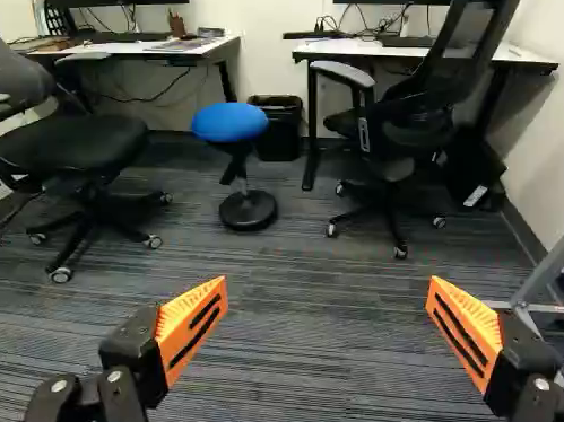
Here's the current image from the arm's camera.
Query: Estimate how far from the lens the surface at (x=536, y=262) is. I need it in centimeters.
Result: 112.6
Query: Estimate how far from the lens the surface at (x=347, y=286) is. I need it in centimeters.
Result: 115.6
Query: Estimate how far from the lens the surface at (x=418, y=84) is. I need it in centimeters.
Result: 85.9
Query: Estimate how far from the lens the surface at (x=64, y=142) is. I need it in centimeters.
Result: 117.4
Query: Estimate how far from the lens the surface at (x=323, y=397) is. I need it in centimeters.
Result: 83.1
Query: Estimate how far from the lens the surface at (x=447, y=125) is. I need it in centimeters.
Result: 105.9
